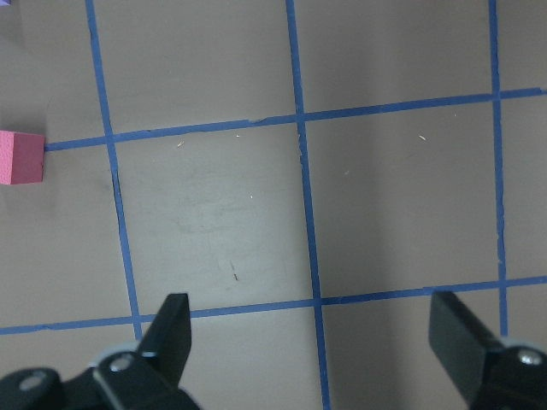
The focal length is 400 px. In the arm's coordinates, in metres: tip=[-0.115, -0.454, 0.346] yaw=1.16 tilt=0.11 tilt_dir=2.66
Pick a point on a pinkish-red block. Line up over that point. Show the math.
Pinkish-red block: pixel (21, 149)
Going straight down, the gripper lands at: (294, 206)
Error right in the image ≈ -0.315 m
Error up in the image ≈ 0.078 m
Image right, in the arm's axes = (cos(yaw), sin(yaw)) = (cos(1.16), sin(1.16)) = (0.399, 0.917)
Image up, in the arm's axes = (-sin(yaw), cos(yaw)) = (-0.917, 0.399)
Move = error right × image right + error up × image up = -0.315 × (0.399, 0.917) + 0.078 × (-0.917, 0.399) = (-0.197, -0.258) m
Goal = tip + move = (-0.115, -0.454) + (-0.197, -0.258) = (-0.312, -0.712) m
Distance to move = √((-0.197)² + (-0.258)²) = 0.325 m
Lined up already (within 0.02 m)? 0.325 ≥ 0.02, so no
